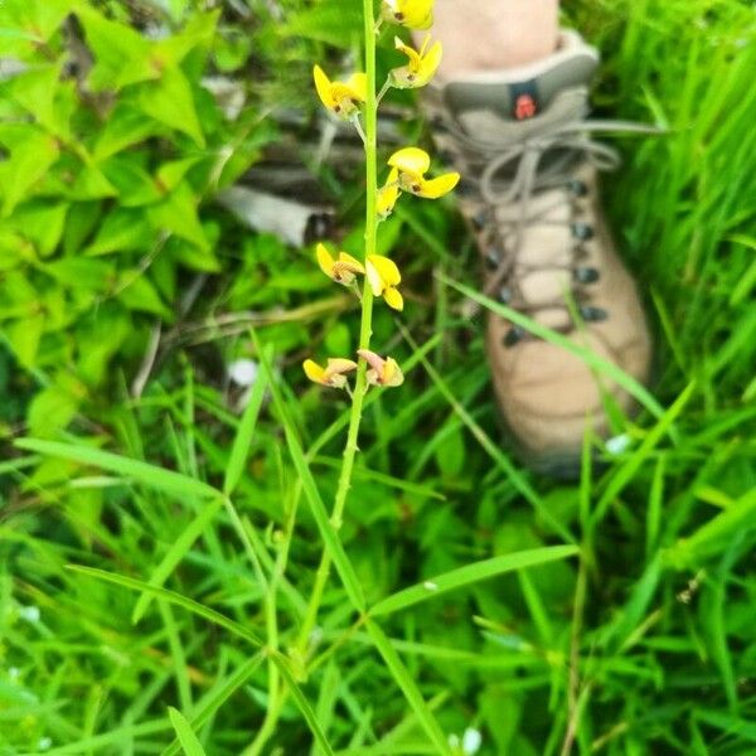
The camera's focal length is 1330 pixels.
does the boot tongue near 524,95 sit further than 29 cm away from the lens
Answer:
Yes
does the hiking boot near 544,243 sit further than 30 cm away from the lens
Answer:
Yes
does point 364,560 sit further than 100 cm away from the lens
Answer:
No
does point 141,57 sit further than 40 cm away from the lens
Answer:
Yes
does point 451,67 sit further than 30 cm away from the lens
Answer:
Yes
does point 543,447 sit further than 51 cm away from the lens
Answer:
Yes
